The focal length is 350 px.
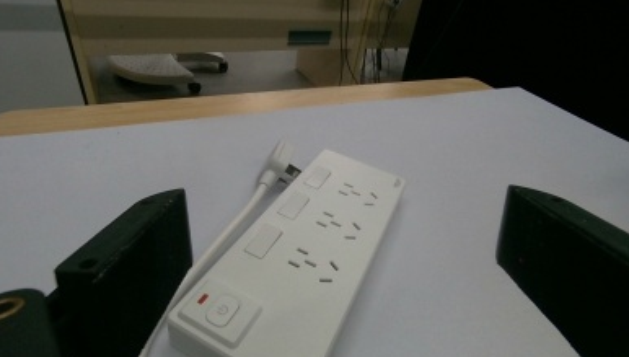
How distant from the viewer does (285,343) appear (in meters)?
0.187

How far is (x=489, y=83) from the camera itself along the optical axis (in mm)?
1277

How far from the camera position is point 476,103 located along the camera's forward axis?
573 millimetres

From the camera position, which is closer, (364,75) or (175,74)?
(175,74)

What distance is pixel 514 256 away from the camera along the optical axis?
0.091 m

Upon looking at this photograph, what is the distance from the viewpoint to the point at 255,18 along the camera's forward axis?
4.443ft

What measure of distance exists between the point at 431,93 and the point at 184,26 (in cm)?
101.6

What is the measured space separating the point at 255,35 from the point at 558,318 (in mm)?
1471

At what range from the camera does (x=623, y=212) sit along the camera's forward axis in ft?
1.256

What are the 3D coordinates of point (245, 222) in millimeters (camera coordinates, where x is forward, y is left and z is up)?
(286, 56, -36)

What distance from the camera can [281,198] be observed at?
0.278m

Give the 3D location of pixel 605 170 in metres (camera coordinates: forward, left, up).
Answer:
(0.457, -0.372, 0.010)

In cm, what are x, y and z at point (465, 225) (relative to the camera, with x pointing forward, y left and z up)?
(32.6, -13.8, -4.3)

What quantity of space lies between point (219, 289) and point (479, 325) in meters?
0.177

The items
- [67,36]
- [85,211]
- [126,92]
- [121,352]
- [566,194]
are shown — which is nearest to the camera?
[121,352]

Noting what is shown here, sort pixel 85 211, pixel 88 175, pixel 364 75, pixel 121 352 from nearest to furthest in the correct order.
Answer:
pixel 121 352
pixel 85 211
pixel 88 175
pixel 364 75

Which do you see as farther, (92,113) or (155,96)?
(155,96)

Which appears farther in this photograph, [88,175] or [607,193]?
[607,193]

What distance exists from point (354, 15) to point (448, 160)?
1.295 m

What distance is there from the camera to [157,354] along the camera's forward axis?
0.194 metres

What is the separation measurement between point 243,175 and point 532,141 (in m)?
0.405

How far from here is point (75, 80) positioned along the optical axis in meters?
1.155
